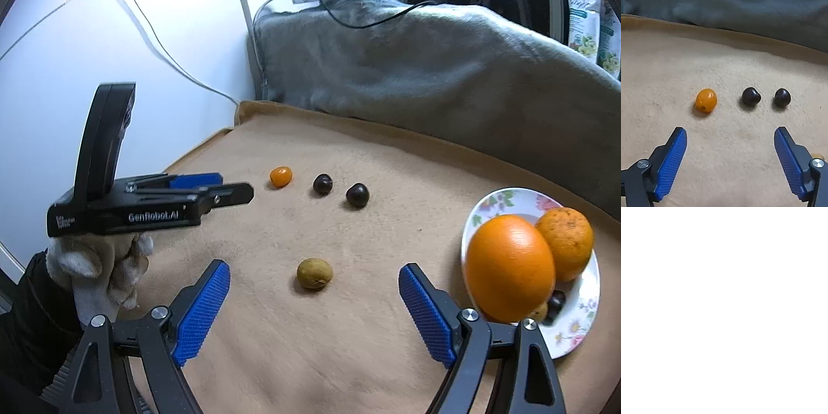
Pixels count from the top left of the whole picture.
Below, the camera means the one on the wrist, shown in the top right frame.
* **the small orange fruit at (x=706, y=100) z distance from camera:** 0.19 meters
